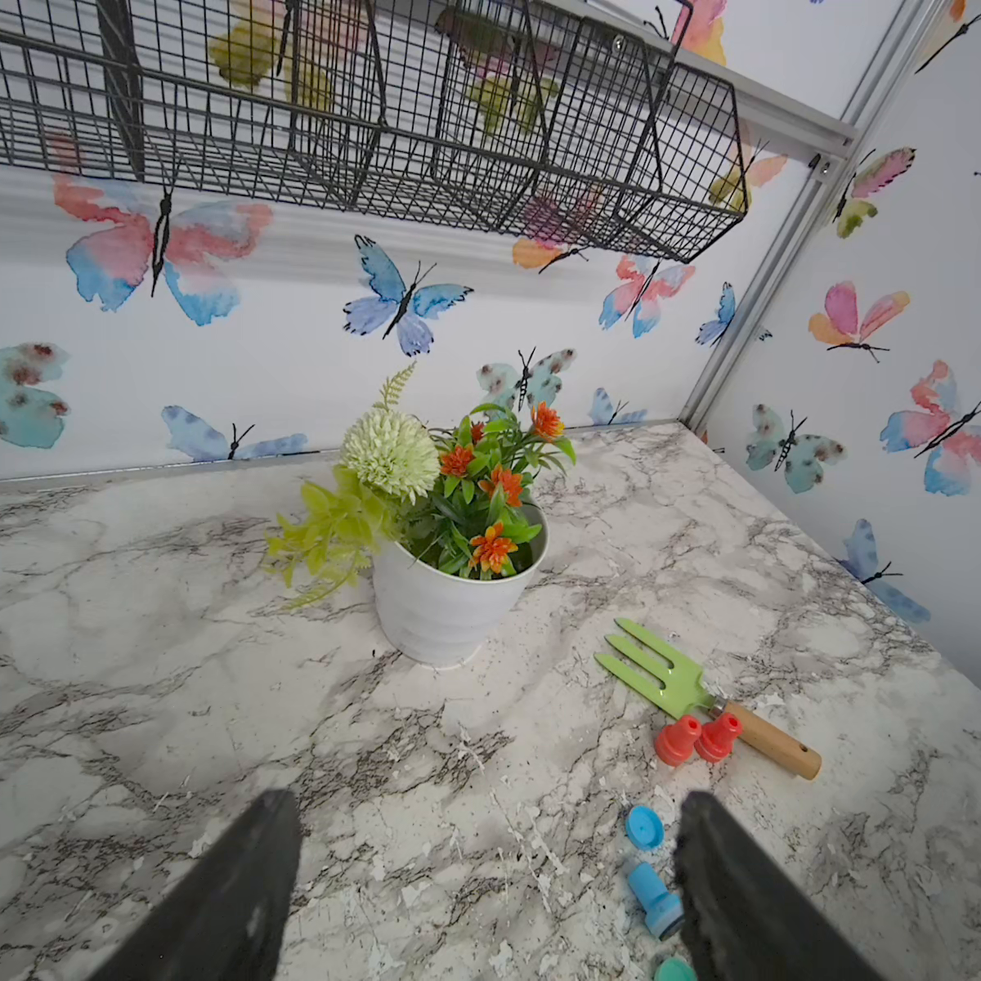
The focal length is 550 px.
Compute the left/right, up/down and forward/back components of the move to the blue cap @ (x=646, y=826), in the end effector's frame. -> Right by 11.7 centimetres, then down by 27.8 centimetres, then forward by 18.6 centimetres
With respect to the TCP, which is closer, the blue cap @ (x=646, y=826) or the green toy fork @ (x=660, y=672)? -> The blue cap
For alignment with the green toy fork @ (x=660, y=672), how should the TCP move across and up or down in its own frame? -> Right by 16.1 centimetres, then down by 26.2 centimetres
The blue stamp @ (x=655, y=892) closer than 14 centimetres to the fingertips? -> No
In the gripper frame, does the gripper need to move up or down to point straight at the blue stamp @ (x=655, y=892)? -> Down
